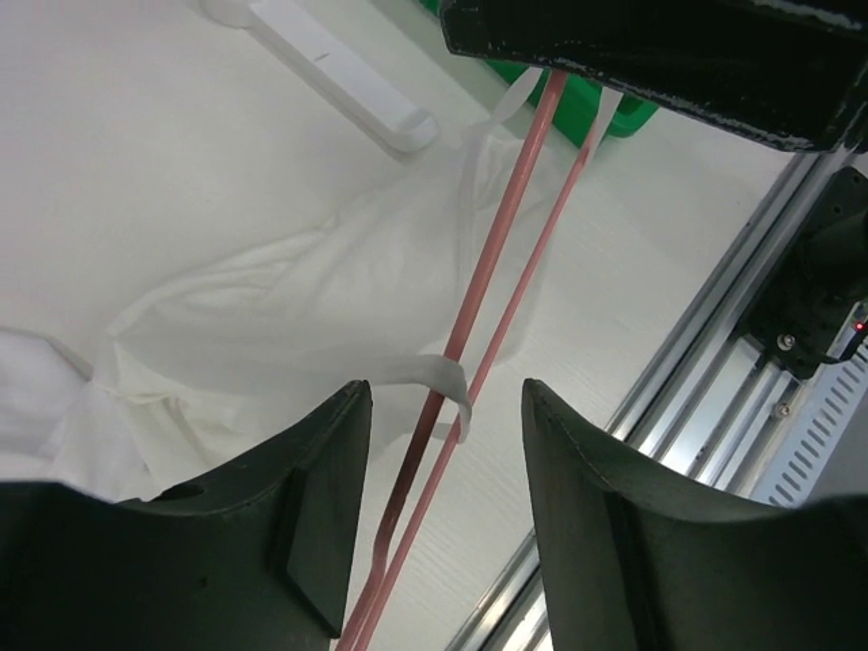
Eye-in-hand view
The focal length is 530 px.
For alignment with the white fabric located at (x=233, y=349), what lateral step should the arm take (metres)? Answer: To be in line with the white fabric located at (x=233, y=349), the fingertips should slide 0.137m left.
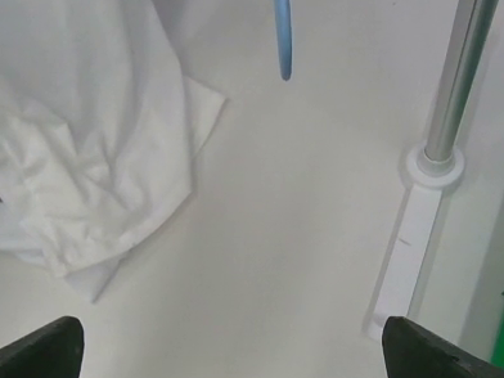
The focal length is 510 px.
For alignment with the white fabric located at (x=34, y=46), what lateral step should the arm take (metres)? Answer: To be in line with the white fabric located at (x=34, y=46), the fingertips should slide 0.186m left.
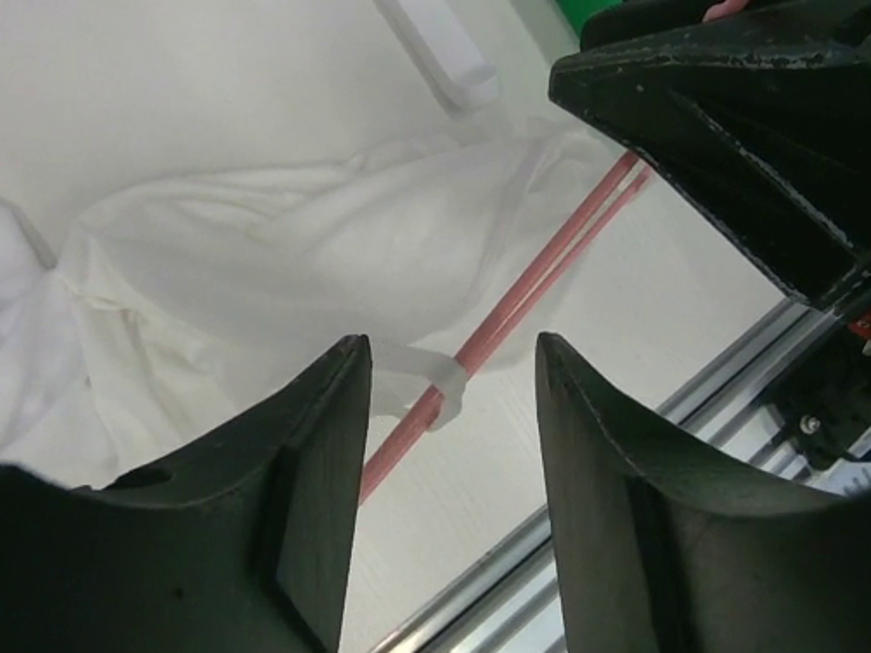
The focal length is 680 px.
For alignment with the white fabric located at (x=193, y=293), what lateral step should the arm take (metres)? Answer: To be in line with the white fabric located at (x=193, y=293), the fingertips should slide 0.145m left.
